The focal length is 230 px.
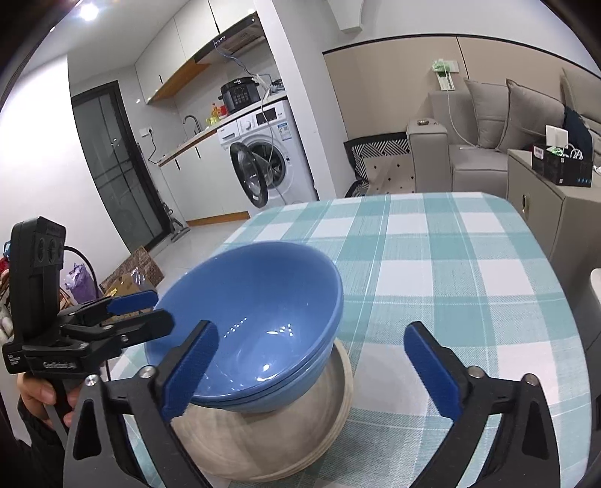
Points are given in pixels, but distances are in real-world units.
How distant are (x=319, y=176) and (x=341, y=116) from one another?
0.62 metres

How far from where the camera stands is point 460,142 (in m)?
1.16

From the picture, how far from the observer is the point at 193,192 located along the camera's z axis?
2.09 m

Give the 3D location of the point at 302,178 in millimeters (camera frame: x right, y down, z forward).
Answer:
(-58, -530, 1433)

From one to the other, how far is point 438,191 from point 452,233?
0.75m

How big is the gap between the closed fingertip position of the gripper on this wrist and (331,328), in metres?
0.01

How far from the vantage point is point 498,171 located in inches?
28.25

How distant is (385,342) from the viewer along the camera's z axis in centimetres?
22.8

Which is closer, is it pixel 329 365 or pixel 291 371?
pixel 291 371

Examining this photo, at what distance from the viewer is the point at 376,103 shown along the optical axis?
1.38m

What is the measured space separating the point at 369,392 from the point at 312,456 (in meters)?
0.09

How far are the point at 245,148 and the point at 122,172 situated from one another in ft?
5.66

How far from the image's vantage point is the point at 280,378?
108mm

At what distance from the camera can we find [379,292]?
11.49 inches

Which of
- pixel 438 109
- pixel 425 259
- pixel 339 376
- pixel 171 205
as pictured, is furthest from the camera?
pixel 171 205

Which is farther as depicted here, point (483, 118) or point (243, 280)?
point (483, 118)

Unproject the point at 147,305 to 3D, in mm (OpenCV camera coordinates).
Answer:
(-173, 47, 196)

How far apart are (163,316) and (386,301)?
0.794ft

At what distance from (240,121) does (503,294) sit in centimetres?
162.5

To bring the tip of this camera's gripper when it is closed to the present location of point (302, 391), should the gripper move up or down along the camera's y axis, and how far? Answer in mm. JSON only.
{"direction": "down", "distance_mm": 55}

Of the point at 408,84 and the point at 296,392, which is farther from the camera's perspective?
the point at 408,84

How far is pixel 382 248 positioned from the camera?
36.5 centimetres

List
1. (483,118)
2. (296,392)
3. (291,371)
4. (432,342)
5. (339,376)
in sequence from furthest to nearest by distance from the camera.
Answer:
(483,118), (339,376), (296,392), (291,371), (432,342)

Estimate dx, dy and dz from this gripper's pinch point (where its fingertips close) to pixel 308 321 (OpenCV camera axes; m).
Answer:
(-0.004, 0.020, 0.078)

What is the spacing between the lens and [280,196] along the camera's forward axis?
61.77 inches

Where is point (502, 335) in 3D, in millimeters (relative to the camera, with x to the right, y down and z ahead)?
(206, 81, 174)

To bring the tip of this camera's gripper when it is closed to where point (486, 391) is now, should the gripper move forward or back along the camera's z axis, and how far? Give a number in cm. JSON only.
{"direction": "back", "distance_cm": 7.8}
